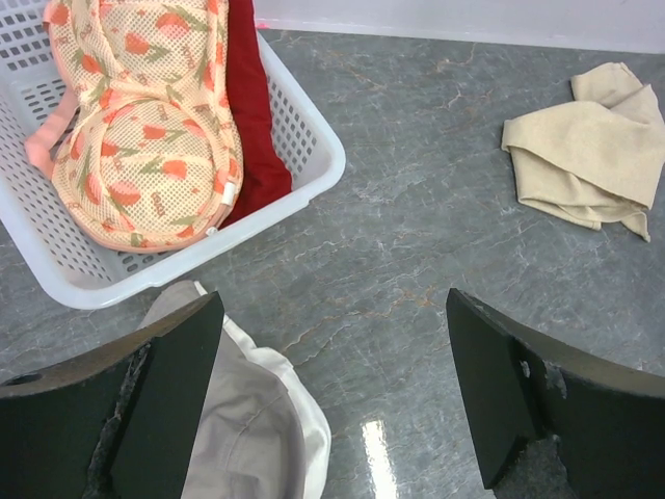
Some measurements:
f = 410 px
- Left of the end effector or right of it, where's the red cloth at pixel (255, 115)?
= left
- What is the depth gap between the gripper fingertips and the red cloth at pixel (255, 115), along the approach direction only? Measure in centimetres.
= 27.9
